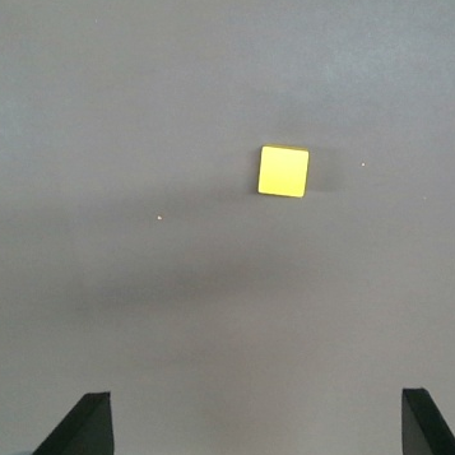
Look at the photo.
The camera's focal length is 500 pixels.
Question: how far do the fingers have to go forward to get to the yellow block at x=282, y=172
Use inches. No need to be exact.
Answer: 14 inches

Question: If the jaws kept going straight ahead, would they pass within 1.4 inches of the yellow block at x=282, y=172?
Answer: No

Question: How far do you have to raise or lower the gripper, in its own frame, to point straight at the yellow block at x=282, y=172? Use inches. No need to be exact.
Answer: Up 3 inches

